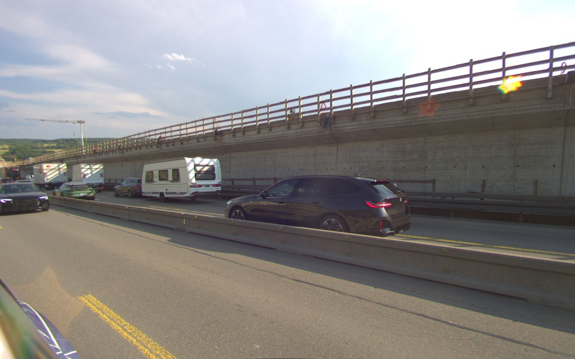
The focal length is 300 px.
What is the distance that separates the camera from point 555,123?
11380 millimetres

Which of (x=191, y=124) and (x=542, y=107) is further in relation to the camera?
(x=191, y=124)

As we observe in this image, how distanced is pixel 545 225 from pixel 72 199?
67.2ft

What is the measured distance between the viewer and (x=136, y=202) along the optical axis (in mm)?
19592

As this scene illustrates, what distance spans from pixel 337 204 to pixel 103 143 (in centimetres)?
4338

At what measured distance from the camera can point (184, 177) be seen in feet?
54.2

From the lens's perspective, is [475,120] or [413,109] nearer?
[475,120]

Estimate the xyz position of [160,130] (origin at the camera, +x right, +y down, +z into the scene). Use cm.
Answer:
(-1228, -468, 2982)

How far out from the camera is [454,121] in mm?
12999

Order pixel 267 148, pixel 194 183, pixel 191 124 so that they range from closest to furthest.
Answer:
pixel 194 183 → pixel 267 148 → pixel 191 124

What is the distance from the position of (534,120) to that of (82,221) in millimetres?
17649

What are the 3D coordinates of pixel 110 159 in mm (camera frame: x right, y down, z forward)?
(-22992, -2417, 39753)

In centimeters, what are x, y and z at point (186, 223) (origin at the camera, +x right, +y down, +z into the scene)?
(-271, 122, 841)

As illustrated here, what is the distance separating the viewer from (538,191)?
1084 cm

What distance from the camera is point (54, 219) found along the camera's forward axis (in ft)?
39.5

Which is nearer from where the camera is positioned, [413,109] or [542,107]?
[542,107]

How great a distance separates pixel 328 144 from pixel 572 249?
13.1 meters

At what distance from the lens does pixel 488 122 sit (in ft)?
40.6

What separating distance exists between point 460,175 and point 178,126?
75.6 feet

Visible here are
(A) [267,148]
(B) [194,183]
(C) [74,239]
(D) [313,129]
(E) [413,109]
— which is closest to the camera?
(C) [74,239]

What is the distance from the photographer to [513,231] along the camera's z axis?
7.96 m

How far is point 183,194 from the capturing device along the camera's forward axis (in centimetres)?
1643

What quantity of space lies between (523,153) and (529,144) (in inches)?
15.4
